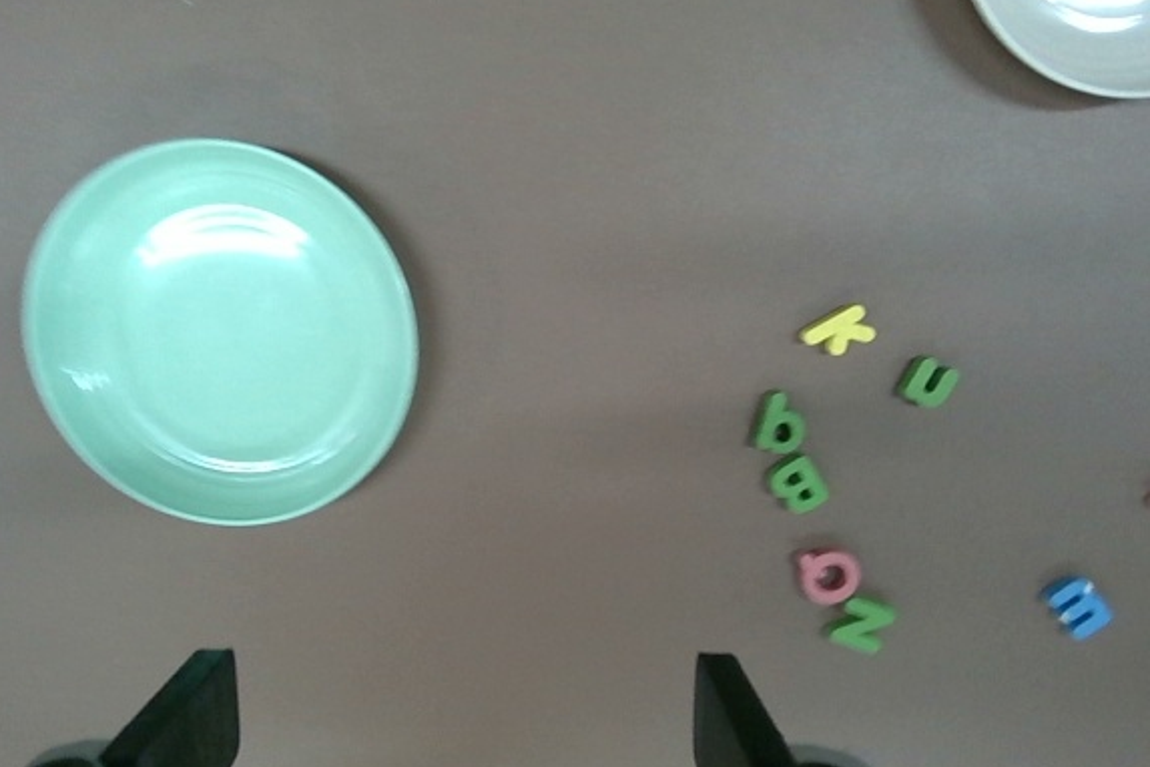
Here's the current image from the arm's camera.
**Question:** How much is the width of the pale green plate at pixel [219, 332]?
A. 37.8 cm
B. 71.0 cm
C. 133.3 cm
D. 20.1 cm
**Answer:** D

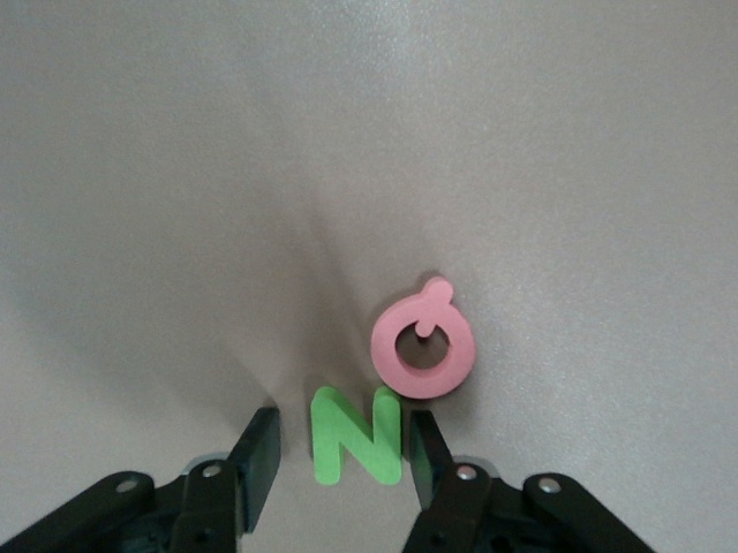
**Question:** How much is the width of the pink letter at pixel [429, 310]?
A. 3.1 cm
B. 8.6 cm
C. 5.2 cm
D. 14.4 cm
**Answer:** A

